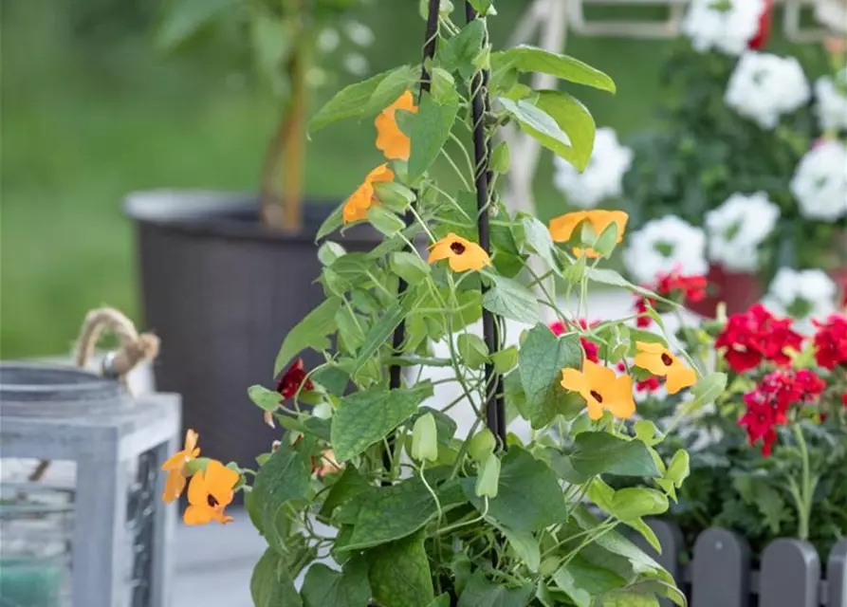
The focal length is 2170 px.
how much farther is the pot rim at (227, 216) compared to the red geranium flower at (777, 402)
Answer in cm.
Approx. 102 cm

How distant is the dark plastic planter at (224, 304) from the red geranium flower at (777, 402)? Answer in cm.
Approx. 89 cm

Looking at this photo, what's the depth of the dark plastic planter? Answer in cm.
Approx. 251 cm

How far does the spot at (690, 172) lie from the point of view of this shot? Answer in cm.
Approx. 286 cm

